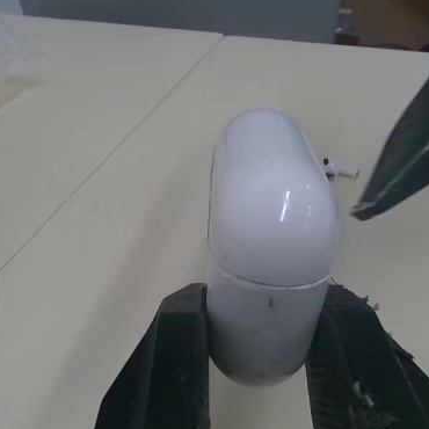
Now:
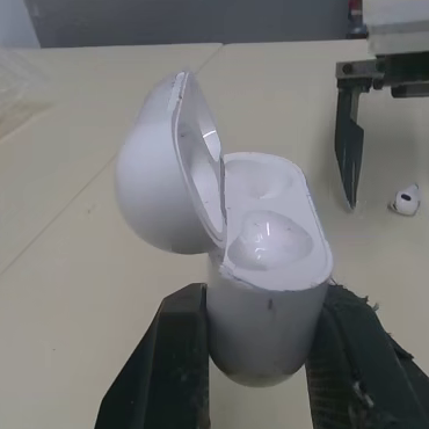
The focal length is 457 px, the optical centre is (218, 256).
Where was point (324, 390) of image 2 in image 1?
on the gripper
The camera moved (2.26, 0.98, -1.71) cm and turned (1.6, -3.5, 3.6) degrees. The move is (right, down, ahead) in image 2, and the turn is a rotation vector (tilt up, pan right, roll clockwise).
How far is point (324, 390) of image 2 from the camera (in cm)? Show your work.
In image 1: it moves with the camera, so can't triangulate
Estimated depth ≈ 7.4 cm
